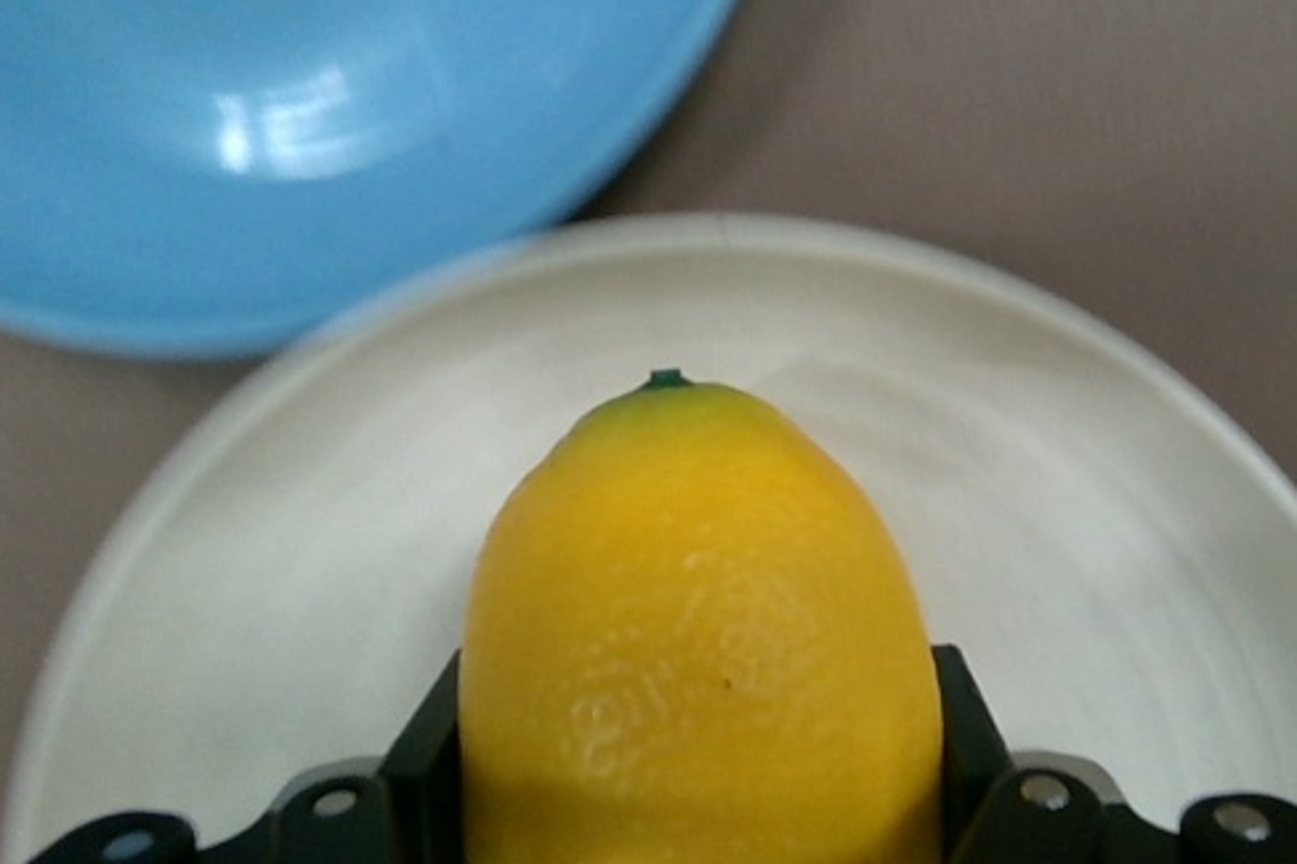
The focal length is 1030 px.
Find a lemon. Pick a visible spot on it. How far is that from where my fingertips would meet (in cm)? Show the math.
Where the fingertips would meet: at (709, 687), depth ≈ 16.4 cm
Lemon: at (702, 708), depth ≈ 11.4 cm
Forward = object depth − fingertip depth = 11.4 − 16.4 = -5.0 cm
Right of the fingertips ≈ 0.3 cm
Down from the fingertips ≈ -1.6 cm
Total distance = √(forward² + right² + down²) = √((-5.0)² + 0.3² + (-1.6)²) = 5.3 cm
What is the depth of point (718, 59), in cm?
18.1
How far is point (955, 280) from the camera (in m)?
0.151
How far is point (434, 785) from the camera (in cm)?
12.4
